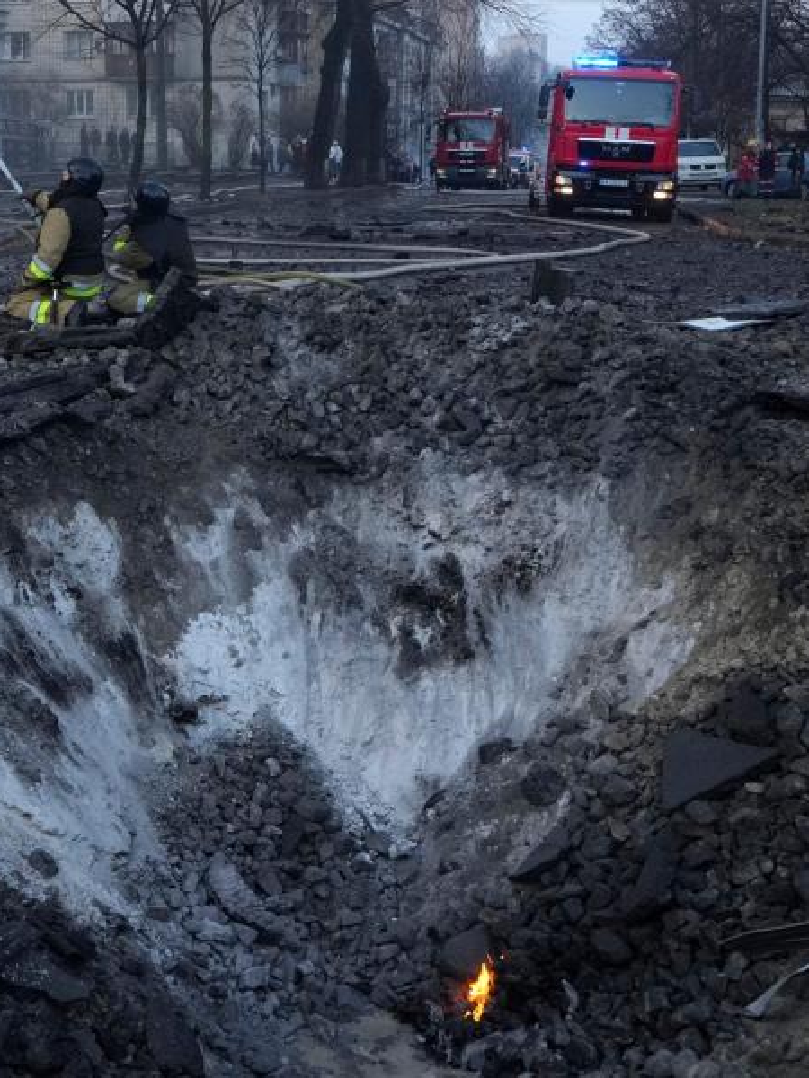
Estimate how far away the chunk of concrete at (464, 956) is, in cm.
628.1
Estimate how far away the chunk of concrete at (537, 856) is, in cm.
638.3
